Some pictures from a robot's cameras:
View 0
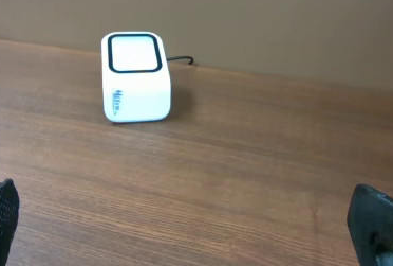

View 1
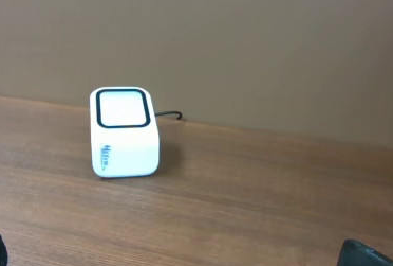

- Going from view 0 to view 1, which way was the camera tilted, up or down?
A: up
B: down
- A
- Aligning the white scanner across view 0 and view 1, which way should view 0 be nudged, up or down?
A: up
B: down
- B
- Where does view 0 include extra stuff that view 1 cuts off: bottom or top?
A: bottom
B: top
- A
